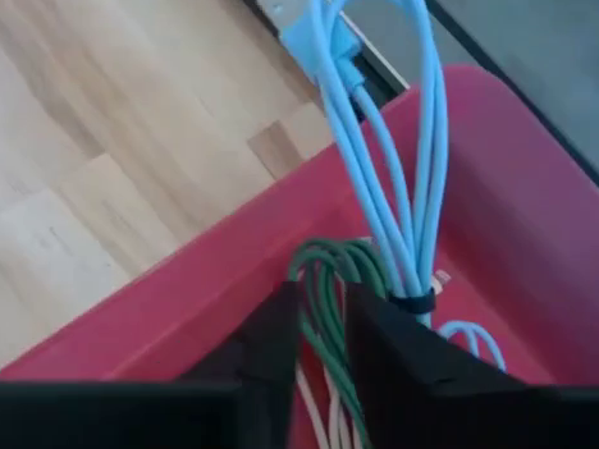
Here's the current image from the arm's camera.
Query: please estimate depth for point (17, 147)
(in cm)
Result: 14.5 centimeters
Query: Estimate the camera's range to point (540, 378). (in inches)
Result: 7.2 inches
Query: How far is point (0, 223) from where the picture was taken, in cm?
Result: 13.6 centimeters
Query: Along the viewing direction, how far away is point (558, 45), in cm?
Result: 166.2 centimeters
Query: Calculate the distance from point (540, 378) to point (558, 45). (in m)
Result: 1.898 meters
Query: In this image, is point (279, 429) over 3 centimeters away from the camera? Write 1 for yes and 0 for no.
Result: 1
